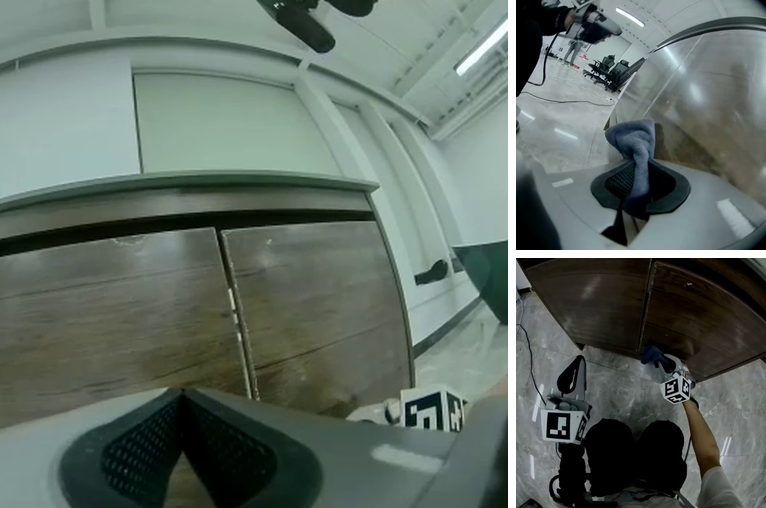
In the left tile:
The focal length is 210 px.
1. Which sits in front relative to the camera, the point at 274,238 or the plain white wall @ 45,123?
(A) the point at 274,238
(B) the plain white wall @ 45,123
A
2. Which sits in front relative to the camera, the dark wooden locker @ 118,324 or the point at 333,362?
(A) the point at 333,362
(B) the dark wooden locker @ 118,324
B
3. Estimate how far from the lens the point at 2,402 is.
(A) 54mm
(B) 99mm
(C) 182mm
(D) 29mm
B
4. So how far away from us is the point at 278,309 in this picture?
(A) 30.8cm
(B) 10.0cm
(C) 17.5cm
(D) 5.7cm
A
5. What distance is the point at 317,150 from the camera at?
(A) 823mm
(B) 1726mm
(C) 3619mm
B
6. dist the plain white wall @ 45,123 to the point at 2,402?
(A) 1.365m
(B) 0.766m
A
